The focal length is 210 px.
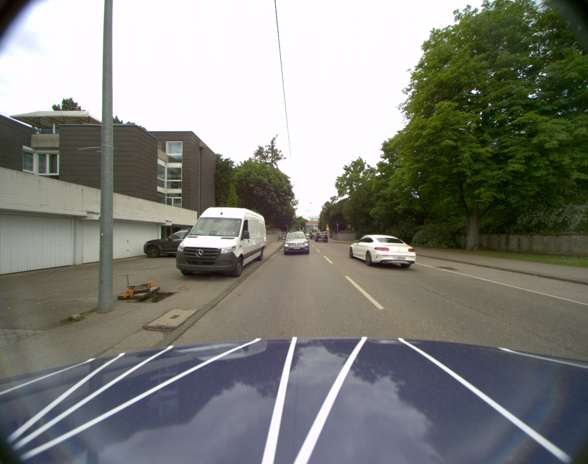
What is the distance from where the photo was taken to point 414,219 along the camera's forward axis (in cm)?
2954

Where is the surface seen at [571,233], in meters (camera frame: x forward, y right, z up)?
(11.93, 15.99, 0.04)

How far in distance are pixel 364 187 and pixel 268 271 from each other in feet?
85.2

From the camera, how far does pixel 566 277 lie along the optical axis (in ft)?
24.8

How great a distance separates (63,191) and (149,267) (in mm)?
4286

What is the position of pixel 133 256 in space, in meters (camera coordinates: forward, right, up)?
(12.29, -9.64, -1.33)

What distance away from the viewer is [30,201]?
7172mm

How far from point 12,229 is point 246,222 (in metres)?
7.95

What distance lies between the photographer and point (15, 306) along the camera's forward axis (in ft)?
14.9

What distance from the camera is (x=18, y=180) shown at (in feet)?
22.5

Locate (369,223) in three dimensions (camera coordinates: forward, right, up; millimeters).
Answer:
(32884, 11891, 1656)

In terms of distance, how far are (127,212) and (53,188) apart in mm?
3464

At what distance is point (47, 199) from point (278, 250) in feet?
47.1

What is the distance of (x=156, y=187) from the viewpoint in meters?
16.5

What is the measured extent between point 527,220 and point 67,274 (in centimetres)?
2426

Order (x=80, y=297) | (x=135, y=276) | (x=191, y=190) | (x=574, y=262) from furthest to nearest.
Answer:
(x=191, y=190) → (x=574, y=262) → (x=135, y=276) → (x=80, y=297)

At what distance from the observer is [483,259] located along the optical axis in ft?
40.2

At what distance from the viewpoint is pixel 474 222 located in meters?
15.3

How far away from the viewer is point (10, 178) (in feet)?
21.9

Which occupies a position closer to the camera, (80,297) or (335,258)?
(80,297)

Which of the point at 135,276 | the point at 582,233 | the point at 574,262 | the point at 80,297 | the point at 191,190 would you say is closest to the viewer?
the point at 80,297

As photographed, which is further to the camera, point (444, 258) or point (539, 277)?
point (444, 258)
